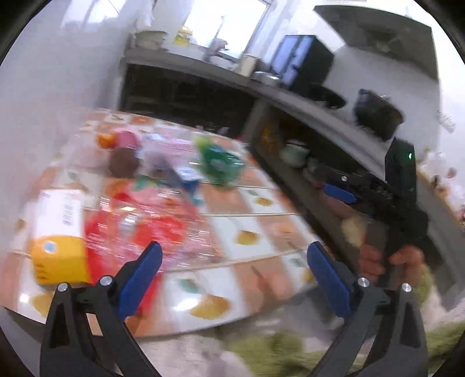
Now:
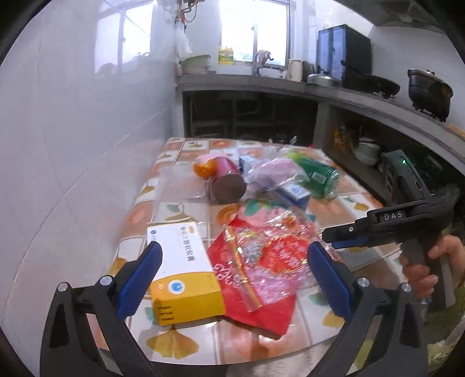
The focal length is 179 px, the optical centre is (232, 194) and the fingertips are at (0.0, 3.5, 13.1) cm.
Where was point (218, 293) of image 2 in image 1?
[80, 259]
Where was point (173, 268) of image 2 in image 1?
[50, 229]
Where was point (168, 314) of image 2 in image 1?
[41, 272]
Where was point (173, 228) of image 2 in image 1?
[61, 192]
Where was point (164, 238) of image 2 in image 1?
[50, 201]
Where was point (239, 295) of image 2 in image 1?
[104, 266]
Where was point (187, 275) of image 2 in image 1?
[59, 237]
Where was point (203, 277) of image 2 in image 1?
[72, 241]
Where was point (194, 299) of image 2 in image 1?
[61, 261]
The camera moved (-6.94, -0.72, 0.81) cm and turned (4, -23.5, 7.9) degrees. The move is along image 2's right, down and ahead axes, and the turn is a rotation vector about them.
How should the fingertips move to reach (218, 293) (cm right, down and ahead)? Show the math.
Match in image 1: (80, 259)
Lens distortion: too large to triangulate
Depth ≈ 16.2 cm
Right of the camera ≈ -1.4 cm
Down from the camera ≈ 10.1 cm
Offset = (right, down, depth) - fingertips = (-1.4, 10.1, 16.2) - (0.0, 3.5, 13.1) = (-1.4, 6.6, 3.1) cm
Between the fingers? no
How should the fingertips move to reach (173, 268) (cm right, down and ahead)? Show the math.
Match in image 1: (50, 229)
Lens distortion: too large to triangulate
Depth ≈ 17.9 cm
Right of the camera ≈ -6.5 cm
Down from the camera ≈ 8.1 cm
Offset = (right, down, depth) - fingertips = (-6.5, 8.1, 17.9) - (0.0, 3.5, 13.1) = (-6.5, 4.6, 4.8) cm
Between the fingers? no
